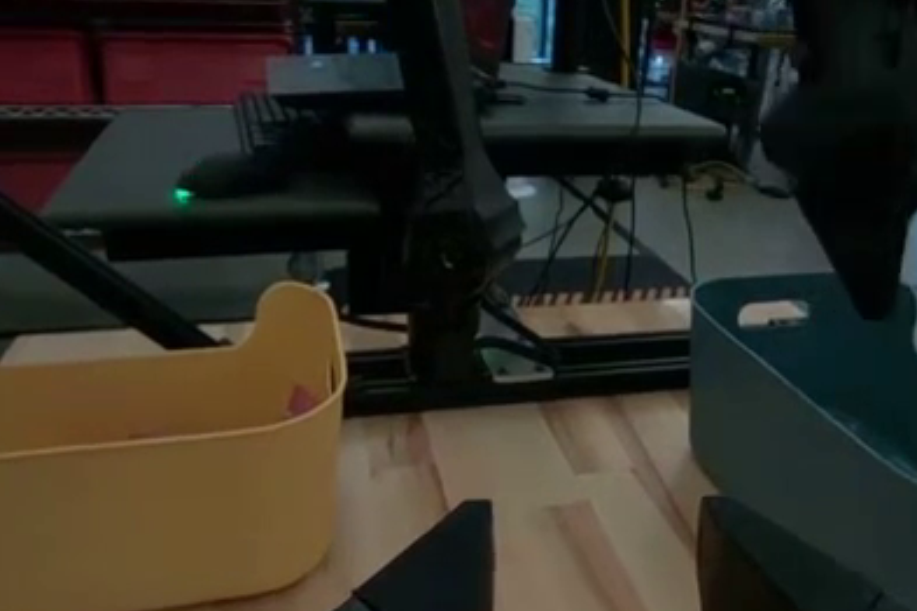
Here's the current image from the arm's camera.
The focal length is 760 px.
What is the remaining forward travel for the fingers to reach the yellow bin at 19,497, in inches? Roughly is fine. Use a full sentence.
Along where the gripper points, the separation between its tips and the yellow bin at 19,497 is 8 in.
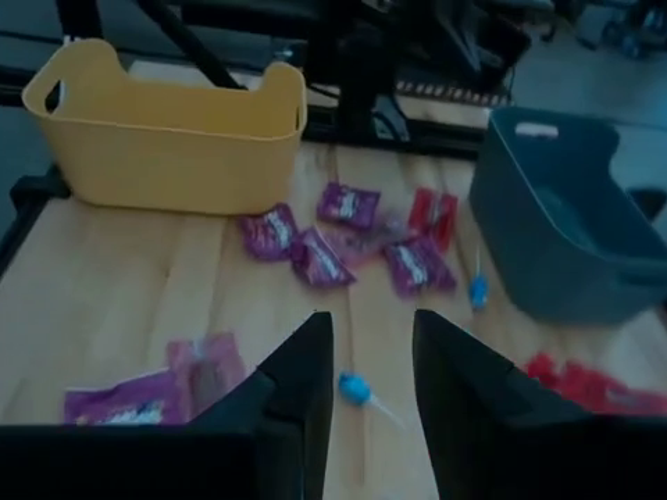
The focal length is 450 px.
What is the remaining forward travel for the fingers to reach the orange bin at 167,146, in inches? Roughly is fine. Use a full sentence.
Along where the gripper points, the separation between its tips and the orange bin at 167,146 is 14 in.
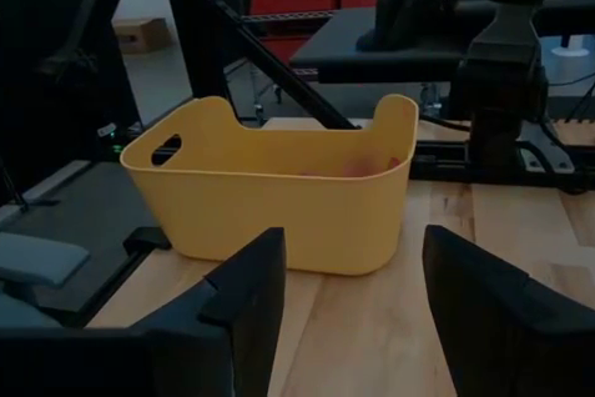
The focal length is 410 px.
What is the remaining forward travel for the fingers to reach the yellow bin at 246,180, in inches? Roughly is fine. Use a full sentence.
Along where the gripper points, the separation between its tips and the yellow bin at 246,180 is 8 in.
